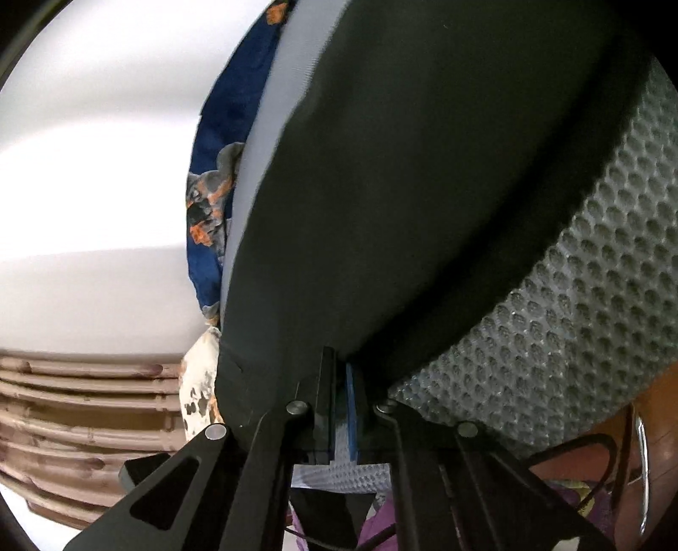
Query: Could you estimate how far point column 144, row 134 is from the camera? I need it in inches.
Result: Estimated at 17.0 inches.
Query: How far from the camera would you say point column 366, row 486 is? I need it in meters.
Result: Maybe 0.102 meters.
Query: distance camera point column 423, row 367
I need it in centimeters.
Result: About 9.2 centimeters.
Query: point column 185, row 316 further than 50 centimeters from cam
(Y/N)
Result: Y
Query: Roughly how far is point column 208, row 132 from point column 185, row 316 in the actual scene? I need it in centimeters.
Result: Around 77.8 centimeters, point to point.
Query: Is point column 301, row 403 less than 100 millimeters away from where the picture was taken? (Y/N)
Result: Y
